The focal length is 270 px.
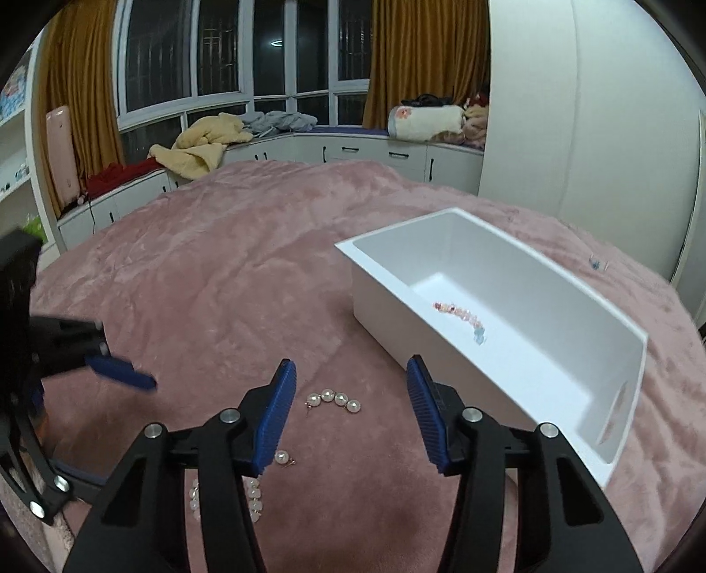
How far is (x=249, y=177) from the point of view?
786 millimetres

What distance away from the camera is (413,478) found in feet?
0.56

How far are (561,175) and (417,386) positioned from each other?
124.7cm

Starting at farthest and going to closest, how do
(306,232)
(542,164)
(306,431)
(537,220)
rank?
(542,164), (537,220), (306,232), (306,431)

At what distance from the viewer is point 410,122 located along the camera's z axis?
130.7cm

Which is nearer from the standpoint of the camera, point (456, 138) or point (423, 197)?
point (423, 197)

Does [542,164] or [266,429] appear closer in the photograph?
[266,429]

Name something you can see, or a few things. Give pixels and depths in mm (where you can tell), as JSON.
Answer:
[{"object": "white bracelet", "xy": [194, 500]}, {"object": "white wardrobe wall", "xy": [587, 132]}, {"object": "pink blanket", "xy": [230, 273], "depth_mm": 345}, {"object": "pastel bead bracelet", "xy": [461, 315]}, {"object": "box", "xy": [494, 265], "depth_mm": 291}, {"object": "small trinket", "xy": [596, 262]}]

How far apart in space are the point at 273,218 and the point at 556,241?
0.56 m

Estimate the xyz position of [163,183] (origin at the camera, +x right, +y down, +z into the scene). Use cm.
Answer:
(-104.4, -61.0, 114.2)

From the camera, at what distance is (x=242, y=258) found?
1.217 feet

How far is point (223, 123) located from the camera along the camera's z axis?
1358mm

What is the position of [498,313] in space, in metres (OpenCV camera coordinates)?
(0.184, 0.025, 0.306)

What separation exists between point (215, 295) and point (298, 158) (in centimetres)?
192.9

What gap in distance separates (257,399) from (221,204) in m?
0.67

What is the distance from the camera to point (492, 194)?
41.60 inches

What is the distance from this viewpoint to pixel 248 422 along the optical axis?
0.242 ft

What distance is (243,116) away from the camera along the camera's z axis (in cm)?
184.4
